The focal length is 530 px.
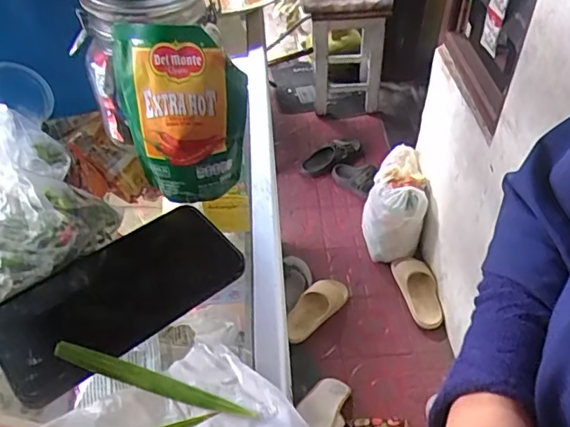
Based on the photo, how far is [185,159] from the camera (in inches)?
16.68

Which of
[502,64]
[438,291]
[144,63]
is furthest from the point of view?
[438,291]

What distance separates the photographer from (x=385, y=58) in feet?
6.809

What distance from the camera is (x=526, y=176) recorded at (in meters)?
0.376

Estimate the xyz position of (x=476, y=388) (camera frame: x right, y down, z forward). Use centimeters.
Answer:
(9.8, 9.0, 27.2)

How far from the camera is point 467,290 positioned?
4.247 ft

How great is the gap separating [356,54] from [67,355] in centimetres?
217.6

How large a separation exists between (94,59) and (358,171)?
58.67 inches

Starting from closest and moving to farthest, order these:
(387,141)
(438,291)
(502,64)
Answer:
(502,64)
(438,291)
(387,141)

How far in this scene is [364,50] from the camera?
2111 mm

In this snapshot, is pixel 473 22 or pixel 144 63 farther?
pixel 473 22

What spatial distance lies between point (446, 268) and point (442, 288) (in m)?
0.077

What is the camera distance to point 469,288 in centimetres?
128.4

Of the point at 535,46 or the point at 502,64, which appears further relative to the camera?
the point at 502,64

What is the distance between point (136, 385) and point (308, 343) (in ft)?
3.784

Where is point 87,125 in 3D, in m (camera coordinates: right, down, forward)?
(-0.279, -0.125, 0.755)

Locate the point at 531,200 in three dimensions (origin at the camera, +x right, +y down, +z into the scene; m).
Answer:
(0.169, -0.009, 0.365)

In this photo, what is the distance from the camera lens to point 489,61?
120.7cm

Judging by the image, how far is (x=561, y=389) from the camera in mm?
226

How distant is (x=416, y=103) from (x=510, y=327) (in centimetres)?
209.5

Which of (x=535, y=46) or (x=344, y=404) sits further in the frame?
(x=344, y=404)

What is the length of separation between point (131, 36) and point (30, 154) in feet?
0.434

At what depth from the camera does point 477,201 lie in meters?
1.227
